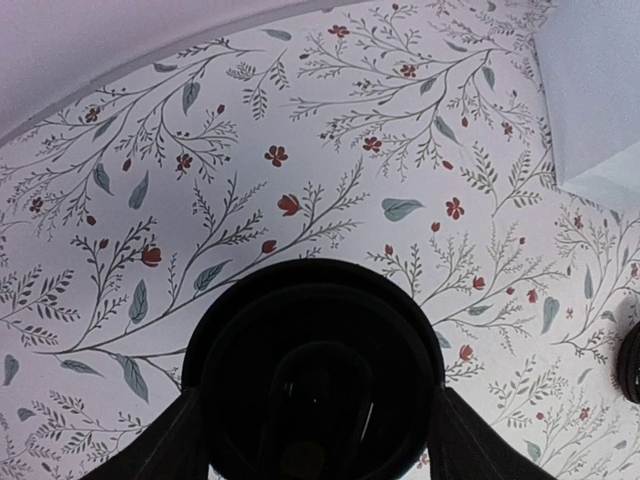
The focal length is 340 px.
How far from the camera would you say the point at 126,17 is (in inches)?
8.83

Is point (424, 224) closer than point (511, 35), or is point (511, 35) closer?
point (424, 224)

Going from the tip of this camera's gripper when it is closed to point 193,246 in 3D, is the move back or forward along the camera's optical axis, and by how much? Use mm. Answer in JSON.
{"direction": "forward", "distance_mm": 133}

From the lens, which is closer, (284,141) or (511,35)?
(284,141)

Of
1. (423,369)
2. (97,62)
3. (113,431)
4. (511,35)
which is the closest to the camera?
(423,369)

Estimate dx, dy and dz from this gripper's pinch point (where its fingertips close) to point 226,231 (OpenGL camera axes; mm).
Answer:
(-63, 54, -138)

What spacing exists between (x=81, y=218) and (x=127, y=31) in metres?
0.173

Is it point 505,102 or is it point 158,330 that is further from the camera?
point 505,102

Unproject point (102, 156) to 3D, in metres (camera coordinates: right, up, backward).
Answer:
(-0.175, 0.064, -0.236)

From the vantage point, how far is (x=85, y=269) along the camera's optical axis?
21.6 cm

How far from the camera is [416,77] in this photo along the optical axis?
0.275m

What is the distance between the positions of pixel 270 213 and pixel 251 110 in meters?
0.087

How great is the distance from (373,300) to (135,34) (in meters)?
0.313

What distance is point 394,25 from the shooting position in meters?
0.290

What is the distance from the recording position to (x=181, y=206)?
9.17 inches

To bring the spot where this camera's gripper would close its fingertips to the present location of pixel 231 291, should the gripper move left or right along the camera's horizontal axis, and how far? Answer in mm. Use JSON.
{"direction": "left", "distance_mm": 27}

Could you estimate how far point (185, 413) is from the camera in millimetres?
73

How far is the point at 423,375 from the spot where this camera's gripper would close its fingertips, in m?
0.033

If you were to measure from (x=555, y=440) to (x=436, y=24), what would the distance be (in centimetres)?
42.0

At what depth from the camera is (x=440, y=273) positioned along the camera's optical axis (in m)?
0.237

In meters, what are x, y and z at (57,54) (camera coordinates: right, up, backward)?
(-0.232, 0.162, -0.214)

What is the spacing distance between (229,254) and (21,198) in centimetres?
20.7

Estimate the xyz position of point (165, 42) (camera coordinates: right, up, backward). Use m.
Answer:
(-0.144, 0.183, -0.267)

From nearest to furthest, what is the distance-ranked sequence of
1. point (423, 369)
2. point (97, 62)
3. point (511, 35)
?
point (423, 369), point (97, 62), point (511, 35)

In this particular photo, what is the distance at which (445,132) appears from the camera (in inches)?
10.41

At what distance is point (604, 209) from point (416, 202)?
225 mm

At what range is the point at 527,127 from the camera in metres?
0.277
